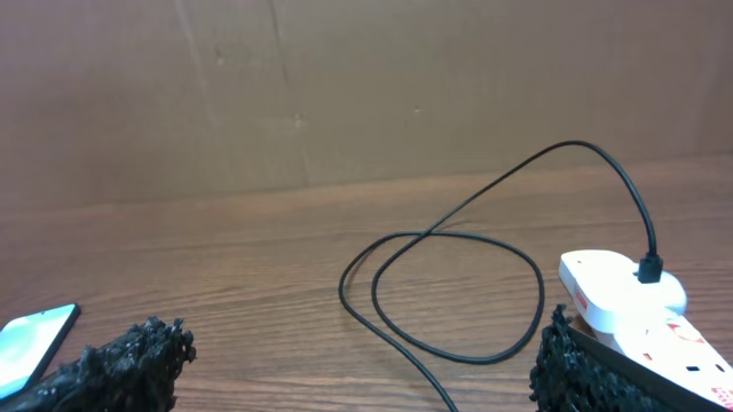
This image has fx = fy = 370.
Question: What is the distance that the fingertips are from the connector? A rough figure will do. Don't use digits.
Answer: twenty-eight centimetres

